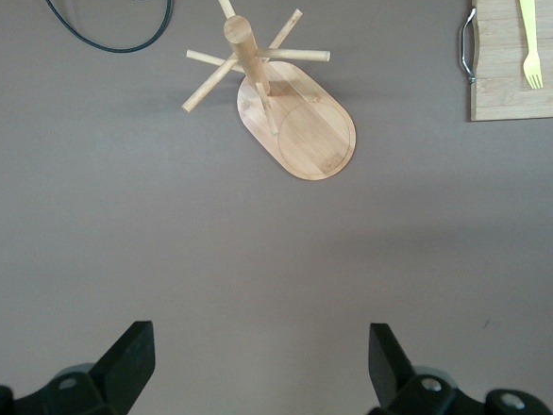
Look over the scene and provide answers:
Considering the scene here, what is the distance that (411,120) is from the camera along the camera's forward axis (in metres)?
0.606

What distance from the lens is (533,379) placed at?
2.141 ft

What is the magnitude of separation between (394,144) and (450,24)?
21.1cm

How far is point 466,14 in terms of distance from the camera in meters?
0.580

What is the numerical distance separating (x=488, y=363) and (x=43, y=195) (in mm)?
851

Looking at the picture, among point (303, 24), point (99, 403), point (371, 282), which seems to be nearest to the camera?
point (99, 403)

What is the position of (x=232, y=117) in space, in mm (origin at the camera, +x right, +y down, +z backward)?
(-74, -152, -619)

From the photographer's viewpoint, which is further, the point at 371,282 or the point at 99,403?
the point at 371,282

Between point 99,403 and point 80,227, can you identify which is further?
point 80,227

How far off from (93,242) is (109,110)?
234 mm

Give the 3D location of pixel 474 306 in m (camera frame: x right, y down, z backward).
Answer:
(0.352, 0.176, -0.641)

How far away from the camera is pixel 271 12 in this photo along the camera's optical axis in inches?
23.40

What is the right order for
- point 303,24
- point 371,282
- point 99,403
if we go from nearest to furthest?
point 99,403 < point 303,24 < point 371,282

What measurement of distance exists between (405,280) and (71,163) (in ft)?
2.032

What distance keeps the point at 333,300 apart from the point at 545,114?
1.536 ft

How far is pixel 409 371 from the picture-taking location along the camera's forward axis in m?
0.115

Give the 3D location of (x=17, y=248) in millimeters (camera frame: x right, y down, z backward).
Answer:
(-465, 74, -661)

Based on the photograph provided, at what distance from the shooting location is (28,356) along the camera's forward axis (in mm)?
687

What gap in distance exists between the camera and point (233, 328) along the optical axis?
0.665m

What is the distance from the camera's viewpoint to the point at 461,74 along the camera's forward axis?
0.592 metres

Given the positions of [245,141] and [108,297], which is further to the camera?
[108,297]

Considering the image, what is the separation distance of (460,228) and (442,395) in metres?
0.593

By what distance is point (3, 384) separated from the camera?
0.695 meters
